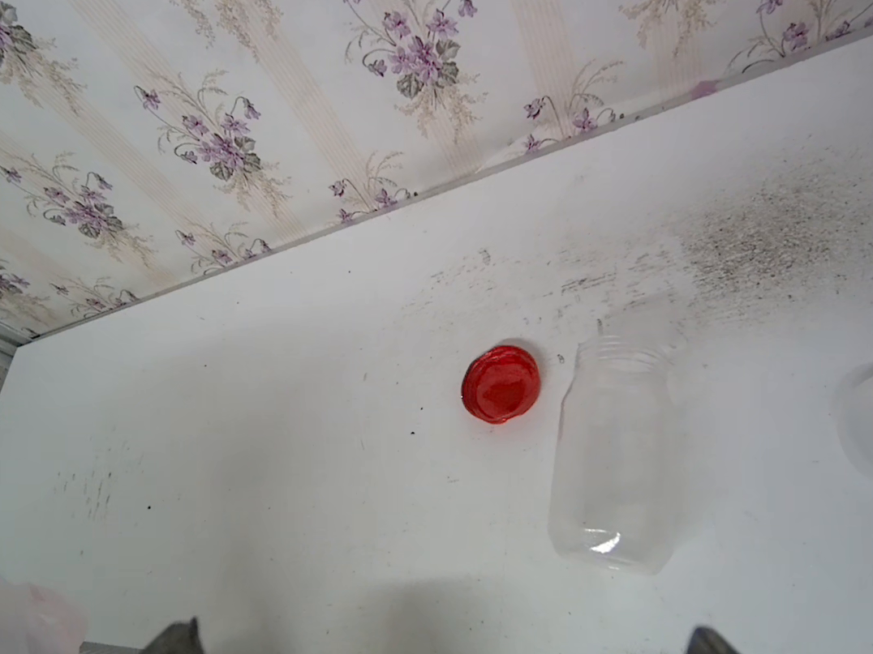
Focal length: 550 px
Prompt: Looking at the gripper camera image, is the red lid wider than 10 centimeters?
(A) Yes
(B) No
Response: B

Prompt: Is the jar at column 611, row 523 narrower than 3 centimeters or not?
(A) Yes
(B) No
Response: B

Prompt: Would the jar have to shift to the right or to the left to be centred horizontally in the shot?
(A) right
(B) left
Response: B

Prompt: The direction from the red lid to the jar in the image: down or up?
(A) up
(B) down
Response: B

